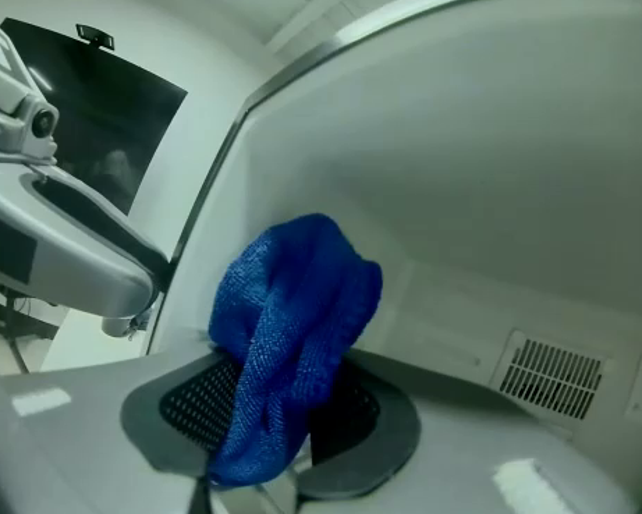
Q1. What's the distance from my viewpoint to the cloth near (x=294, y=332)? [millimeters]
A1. Somewhere near 72 mm.

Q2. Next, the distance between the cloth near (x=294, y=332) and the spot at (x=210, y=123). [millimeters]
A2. About 1598 mm, straight-line.

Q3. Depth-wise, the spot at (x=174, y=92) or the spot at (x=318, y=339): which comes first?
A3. That's the spot at (x=318, y=339).

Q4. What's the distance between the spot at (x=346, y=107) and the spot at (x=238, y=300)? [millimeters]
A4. The distance is about 81 mm.

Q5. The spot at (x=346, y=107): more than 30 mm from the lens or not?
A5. yes

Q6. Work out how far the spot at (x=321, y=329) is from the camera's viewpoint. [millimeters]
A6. It's roughly 73 mm from the lens.

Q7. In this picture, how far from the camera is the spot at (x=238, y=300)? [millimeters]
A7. Estimated at 78 mm.

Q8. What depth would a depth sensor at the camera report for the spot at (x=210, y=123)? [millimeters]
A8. Somewhere near 1139 mm.

